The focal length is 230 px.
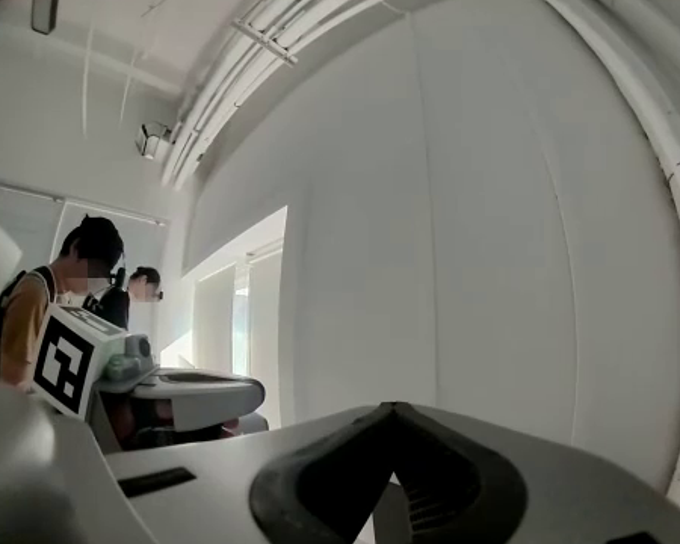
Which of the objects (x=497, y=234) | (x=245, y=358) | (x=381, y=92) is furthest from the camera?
(x=245, y=358)

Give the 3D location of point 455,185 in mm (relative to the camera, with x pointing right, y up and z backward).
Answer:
(276, 222, -499)

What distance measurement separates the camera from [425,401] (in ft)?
1.45

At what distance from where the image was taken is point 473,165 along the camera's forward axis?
0.47 metres

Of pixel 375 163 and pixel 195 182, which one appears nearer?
pixel 375 163

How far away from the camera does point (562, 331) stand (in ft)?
0.94

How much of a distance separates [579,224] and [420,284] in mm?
373

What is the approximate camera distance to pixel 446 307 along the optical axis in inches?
18.01

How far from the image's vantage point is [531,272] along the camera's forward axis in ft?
1.14

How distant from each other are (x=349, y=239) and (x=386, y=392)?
44.6 centimetres

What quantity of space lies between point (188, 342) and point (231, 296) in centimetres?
110.1

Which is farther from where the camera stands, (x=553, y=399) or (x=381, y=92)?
(x=381, y=92)

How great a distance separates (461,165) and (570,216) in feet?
0.95

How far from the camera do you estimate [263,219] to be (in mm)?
1125

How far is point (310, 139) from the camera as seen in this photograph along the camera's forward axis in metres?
1.02

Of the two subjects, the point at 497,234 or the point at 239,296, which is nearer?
the point at 497,234

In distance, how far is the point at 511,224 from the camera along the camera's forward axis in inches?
15.40

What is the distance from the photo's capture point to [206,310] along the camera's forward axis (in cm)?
184.3

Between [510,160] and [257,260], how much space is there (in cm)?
135.2

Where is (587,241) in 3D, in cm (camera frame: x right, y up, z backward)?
(46.4, 7.2, -27.8)

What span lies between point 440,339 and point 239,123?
256.0cm

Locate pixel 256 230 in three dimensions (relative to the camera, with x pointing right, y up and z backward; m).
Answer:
(-0.443, 0.218, -1.207)

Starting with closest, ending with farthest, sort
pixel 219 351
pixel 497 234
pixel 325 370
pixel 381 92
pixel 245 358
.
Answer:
pixel 497 234 → pixel 325 370 → pixel 381 92 → pixel 245 358 → pixel 219 351
